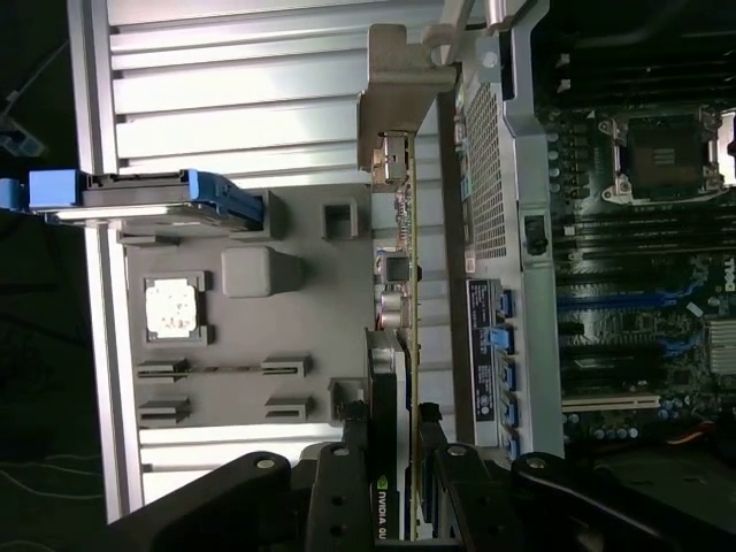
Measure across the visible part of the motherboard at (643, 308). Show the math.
Physical size ≈ 27.1 cm
Edge pixels: (635, 107), (649, 438)
Size in pixels = √((649 − 635)² + (438 − 107)²) = 331 px
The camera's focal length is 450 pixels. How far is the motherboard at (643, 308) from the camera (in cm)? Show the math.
Distance = focal length × physical size ÷ size in pixels = 450 × 27.1 ÷ 331 = 36.8 cm
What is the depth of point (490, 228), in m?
0.287
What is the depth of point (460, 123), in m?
0.357
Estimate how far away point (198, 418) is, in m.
0.402
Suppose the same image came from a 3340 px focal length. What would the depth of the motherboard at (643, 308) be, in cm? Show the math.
Distance = focal length × physical size ÷ size in pixels = 3340 × 27.1 ÷ 331 = 273.5 cm
